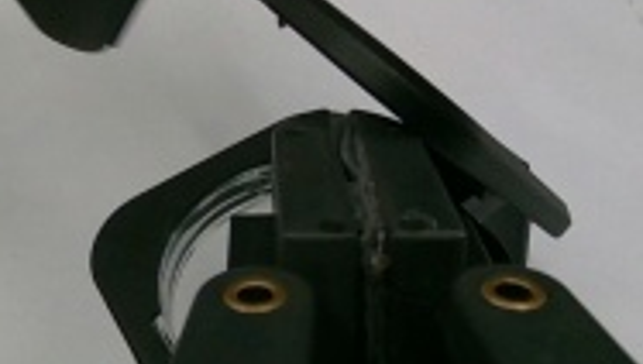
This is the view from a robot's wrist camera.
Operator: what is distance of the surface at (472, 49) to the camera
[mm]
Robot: 317 millimeters.
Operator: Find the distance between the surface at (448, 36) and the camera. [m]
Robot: 0.32 meters.
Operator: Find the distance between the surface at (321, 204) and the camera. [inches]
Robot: 3 inches.
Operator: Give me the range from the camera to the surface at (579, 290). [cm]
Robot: 24 centimeters.
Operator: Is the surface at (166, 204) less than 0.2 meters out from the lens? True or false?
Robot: True.
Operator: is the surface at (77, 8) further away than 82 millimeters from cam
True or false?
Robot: True.
